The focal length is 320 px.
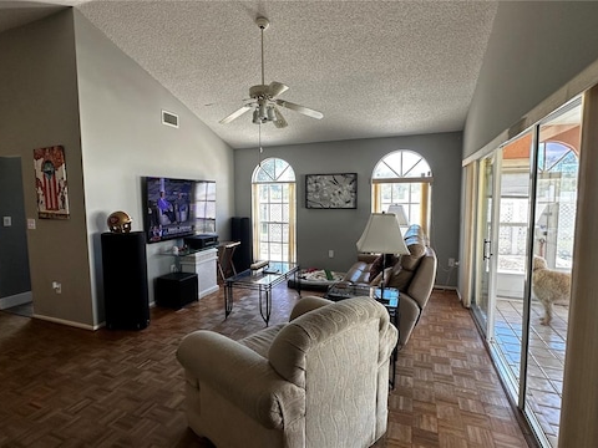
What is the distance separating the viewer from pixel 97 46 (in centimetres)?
333

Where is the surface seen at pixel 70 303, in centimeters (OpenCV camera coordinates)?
(-256, 89, 347)

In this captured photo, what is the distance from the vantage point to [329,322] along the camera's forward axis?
1421 millimetres

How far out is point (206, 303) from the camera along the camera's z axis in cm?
433

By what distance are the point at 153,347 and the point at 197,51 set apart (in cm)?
315

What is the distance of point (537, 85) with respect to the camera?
1.84 meters

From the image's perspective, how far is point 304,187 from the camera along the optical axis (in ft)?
19.5

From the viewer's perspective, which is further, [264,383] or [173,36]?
[173,36]

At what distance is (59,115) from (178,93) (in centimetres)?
162

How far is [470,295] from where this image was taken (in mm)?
4212

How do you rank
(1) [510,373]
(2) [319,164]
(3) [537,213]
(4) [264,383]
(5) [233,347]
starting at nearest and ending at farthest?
1. (4) [264,383]
2. (5) [233,347]
3. (3) [537,213]
4. (1) [510,373]
5. (2) [319,164]

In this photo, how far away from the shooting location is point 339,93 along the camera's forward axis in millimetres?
4163

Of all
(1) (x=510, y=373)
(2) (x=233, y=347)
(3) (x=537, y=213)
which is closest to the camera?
(2) (x=233, y=347)

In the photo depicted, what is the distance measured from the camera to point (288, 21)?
9.85 feet

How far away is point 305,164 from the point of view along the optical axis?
5.92 m

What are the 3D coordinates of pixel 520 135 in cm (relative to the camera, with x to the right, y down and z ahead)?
(140, -57, 216)

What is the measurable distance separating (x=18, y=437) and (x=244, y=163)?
513 centimetres

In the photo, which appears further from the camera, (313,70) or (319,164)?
(319,164)

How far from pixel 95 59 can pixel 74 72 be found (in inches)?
12.1

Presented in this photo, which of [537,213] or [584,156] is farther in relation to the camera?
[537,213]

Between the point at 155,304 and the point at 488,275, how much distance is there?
392 centimetres

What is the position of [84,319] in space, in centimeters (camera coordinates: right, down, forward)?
(-237, 105, 342)

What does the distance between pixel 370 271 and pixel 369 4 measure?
8.91ft
